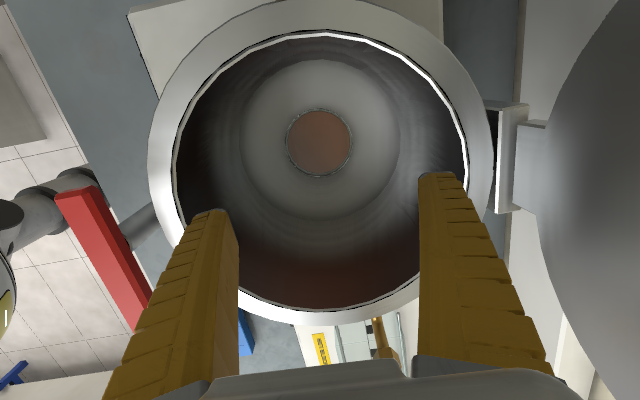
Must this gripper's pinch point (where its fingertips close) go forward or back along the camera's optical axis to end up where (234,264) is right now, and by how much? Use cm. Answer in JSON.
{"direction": "back", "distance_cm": 2.5}

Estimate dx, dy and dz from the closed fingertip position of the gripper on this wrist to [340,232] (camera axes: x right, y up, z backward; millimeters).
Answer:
(25, -35, -208)

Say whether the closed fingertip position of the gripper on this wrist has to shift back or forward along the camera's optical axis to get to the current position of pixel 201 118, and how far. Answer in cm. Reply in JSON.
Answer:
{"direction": "forward", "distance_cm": 4.8}

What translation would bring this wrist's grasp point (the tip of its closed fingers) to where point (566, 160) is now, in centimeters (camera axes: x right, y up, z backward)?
(13.4, 3.0, 1.2)

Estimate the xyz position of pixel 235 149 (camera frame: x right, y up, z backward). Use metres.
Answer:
(-0.107, 0.064, -0.359)

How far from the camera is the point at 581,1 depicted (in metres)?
0.266

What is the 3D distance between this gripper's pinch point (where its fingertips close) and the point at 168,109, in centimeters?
12.5

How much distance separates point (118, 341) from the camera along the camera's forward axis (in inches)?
74.40

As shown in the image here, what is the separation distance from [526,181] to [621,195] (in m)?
0.059

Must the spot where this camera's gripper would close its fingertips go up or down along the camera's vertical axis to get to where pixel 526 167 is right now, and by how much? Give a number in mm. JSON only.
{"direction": "up", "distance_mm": 29}

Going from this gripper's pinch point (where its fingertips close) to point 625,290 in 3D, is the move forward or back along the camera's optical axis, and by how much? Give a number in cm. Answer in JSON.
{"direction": "back", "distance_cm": 2.8}

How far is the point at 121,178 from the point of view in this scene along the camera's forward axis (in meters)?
0.520

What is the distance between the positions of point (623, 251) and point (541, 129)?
0.076m

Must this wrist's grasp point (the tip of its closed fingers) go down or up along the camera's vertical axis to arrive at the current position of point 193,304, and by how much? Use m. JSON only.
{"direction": "down", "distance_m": 0.025}

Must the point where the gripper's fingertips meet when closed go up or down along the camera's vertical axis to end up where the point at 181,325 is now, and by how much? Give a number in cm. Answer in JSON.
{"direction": "down", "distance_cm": 2.8}

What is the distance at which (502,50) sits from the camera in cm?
44.3

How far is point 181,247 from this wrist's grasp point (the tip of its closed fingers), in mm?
78

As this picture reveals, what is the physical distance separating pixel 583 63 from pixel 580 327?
15.0 cm

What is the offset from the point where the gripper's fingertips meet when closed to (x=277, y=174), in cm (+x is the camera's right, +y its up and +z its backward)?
(-6.0, 4.3, -22.0)

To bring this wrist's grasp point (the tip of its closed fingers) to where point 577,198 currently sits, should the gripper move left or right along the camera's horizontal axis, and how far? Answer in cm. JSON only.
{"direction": "right", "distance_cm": 13.9}
